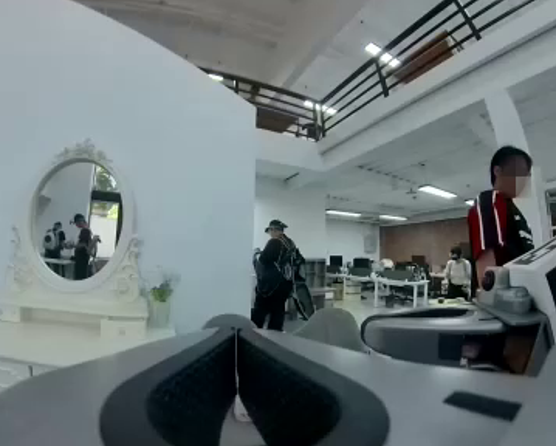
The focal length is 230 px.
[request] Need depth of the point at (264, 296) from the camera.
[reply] 297 cm.
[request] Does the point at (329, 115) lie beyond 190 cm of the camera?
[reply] Yep.
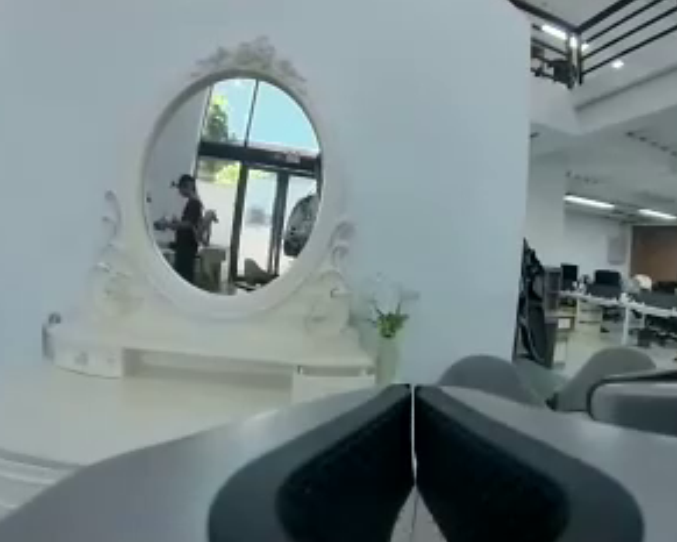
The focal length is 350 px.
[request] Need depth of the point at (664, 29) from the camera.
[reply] 182 cm.
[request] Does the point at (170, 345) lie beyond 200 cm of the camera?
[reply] Nope.
